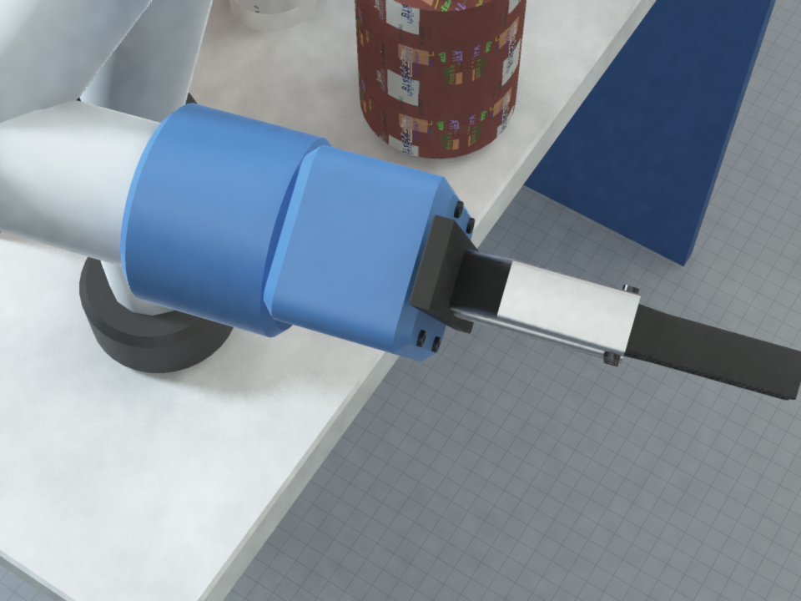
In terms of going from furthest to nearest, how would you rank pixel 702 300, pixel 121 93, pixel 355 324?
pixel 702 300
pixel 121 93
pixel 355 324

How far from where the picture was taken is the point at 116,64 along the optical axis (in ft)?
1.570

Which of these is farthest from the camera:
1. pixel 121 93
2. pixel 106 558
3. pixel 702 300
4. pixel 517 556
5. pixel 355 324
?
pixel 702 300

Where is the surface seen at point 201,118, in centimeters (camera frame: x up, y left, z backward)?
(5.3, 5.7, -40.1)

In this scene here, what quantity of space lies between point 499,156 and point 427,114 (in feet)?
0.198

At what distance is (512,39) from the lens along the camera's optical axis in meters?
0.704

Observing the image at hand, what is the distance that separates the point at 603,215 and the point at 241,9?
0.846m

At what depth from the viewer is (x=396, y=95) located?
2.370ft

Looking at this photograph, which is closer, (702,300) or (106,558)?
(106,558)

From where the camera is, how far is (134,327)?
0.676 metres

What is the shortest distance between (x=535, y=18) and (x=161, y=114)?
1.162 feet

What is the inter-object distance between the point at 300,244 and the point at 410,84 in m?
0.349

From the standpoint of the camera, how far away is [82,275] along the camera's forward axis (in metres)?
0.694

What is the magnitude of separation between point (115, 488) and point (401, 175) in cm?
35.1

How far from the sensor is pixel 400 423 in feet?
4.849

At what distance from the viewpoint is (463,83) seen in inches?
27.82

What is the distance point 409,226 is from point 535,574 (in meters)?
1.073

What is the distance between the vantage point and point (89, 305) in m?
0.683

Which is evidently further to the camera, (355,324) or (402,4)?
(402,4)

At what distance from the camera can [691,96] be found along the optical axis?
1.345 metres

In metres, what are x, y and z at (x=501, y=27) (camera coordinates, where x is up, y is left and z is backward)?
(0.134, -0.050, -0.684)

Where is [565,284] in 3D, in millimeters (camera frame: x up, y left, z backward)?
(4, -44, -370)
